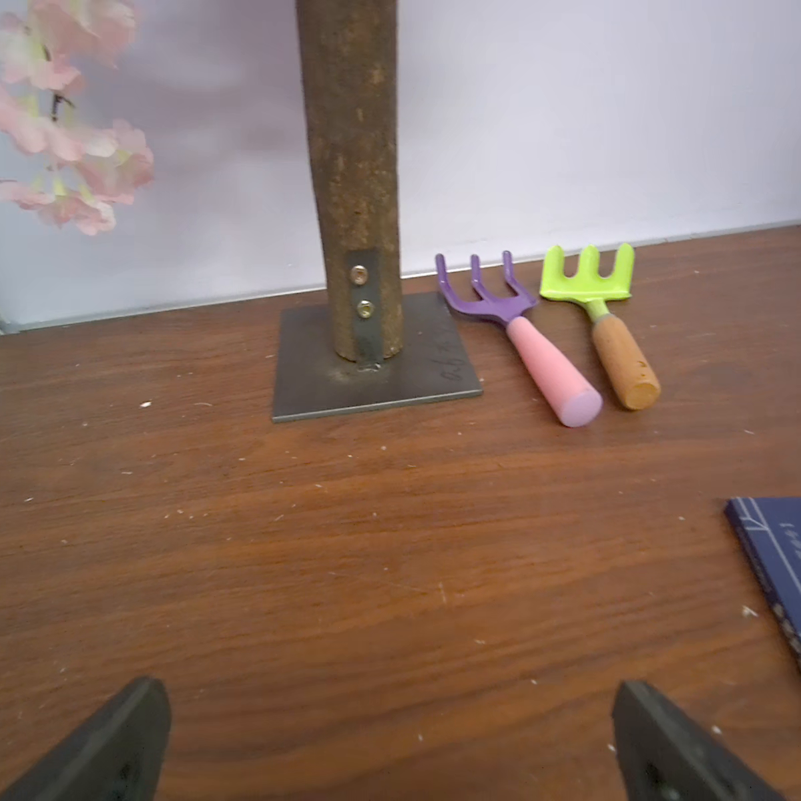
[request] How far apart are the fingertips and the metal plate at 326,385? Answer in cm.
[reply] 24.1 centimeters
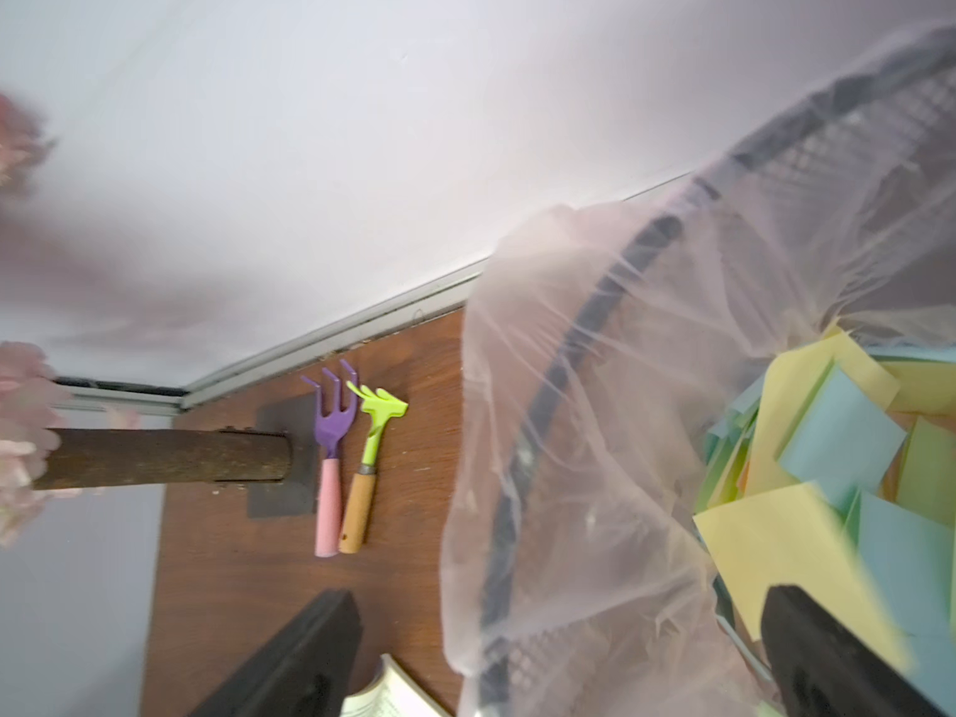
[request] How far apart are the fingertips and the pale yellow sticky note at 799,370? Answer in cm.
[reply] 14.5 centimeters
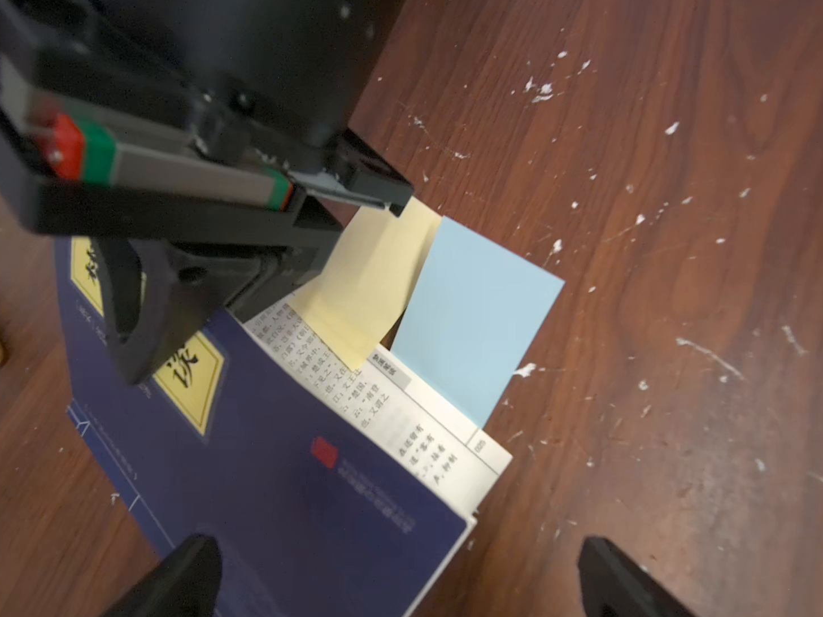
[request] How far apart are the fingertips and the pale square sticky note at 352,303? Answer in cm.
[reply] 11.5 centimeters
